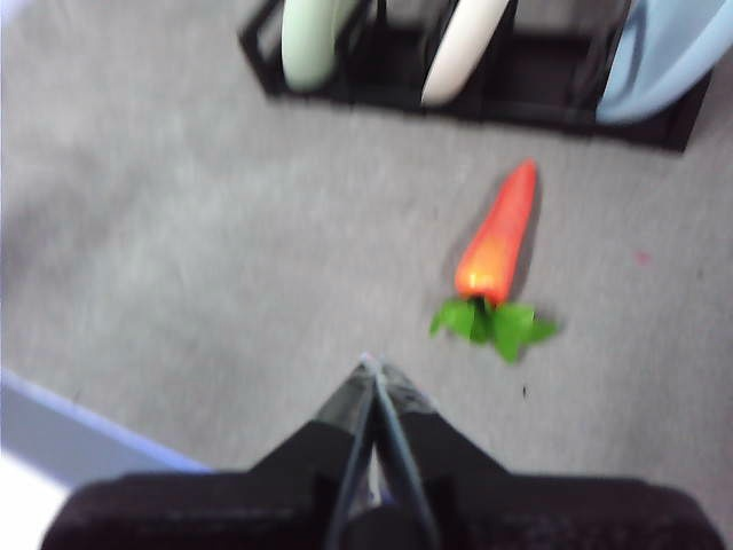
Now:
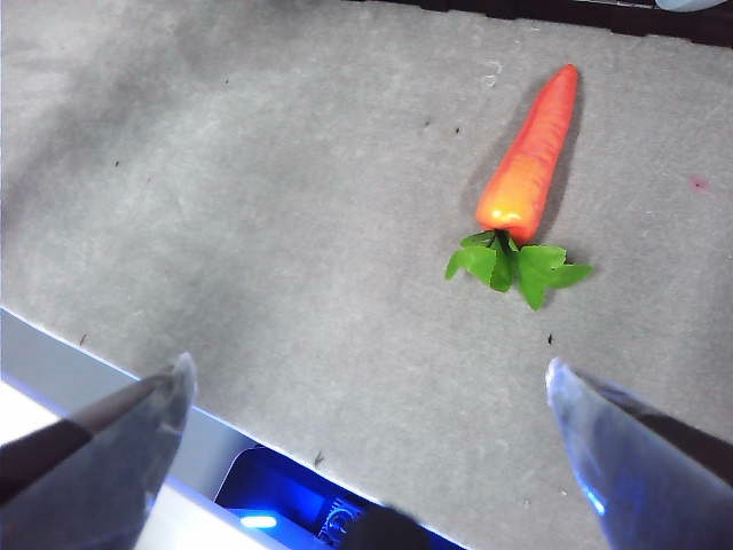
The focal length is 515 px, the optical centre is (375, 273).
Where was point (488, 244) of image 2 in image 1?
[467, 306]
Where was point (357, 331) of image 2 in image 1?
hidden
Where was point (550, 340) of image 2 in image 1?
[524, 391]
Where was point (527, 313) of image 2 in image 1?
[503, 366]
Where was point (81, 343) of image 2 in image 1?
[75, 399]
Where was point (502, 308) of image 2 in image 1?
[480, 362]
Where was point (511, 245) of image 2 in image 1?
[486, 308]
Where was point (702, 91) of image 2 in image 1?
[639, 182]
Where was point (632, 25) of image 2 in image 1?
[579, 131]
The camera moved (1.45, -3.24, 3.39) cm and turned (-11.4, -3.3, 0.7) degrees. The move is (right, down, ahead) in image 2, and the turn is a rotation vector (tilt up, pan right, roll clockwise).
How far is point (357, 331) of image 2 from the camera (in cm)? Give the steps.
In image 1: hidden, so can't triangulate
Estimated depth ≈ 35.0 cm
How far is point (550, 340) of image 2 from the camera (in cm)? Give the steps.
In image 1: (524, 391)
Lens distortion: small
Without the rotation = (524, 391) rotated by (11.4, 3.3, -0.7) degrees = (553, 286)
Parallax in y = 286 - 340 = -54 px
Pixels from centre = 286 - 273 = 13 px
Depth = (focal length · move down - pixels from centre · move ahead) / parallax = (515 · (-3.24) - 13 · 3.39) / (-54) = (-1668.6 - 44.07) / (-54) = -1712.67 / (-54) = 31.7 cm
